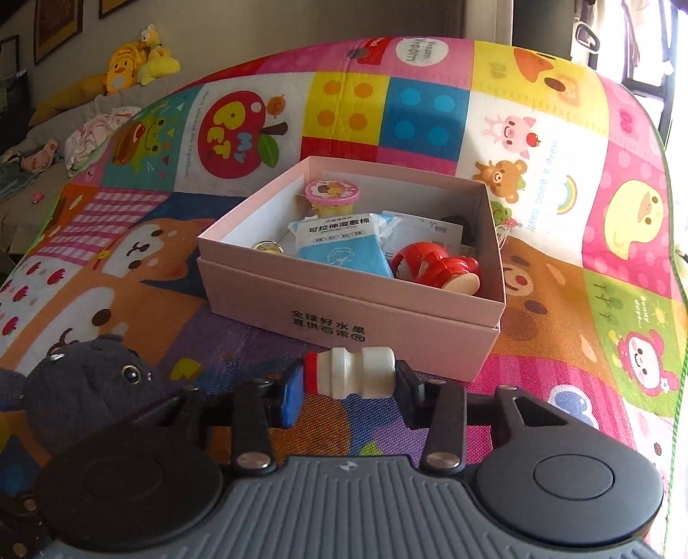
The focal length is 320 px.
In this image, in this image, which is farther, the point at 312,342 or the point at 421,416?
the point at 312,342

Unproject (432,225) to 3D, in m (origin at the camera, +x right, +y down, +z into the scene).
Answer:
(0.076, -0.059, 0.282)

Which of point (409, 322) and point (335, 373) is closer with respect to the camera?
point (335, 373)

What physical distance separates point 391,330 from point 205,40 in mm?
1473

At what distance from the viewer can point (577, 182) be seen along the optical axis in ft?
1.068

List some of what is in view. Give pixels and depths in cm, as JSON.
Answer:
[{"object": "pink-lidded cup", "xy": [332, 194], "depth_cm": 31.3}, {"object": "colourful cartoon play mat", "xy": [129, 241], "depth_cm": 32.8}, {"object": "small white toy bottle", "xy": [351, 372], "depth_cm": 12.1}, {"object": "blue wipes pack", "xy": [340, 243], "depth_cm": 23.1}, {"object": "pink box", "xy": [344, 310], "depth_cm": 18.9}, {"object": "red wooden toy", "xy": [434, 267], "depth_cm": 19.4}]

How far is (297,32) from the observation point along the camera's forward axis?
3.060 feet

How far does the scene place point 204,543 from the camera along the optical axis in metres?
0.032

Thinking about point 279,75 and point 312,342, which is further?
point 279,75

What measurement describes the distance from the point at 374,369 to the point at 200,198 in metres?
0.403

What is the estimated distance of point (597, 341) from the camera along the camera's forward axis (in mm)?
266

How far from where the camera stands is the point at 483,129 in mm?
333

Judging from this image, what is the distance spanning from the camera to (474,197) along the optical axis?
309 mm

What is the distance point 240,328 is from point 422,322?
0.135 m

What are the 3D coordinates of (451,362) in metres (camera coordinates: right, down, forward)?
(0.065, 0.045, 0.191)

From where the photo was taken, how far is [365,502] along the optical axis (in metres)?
0.044

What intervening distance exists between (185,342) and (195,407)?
0.162 meters

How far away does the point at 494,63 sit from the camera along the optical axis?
1.026 ft
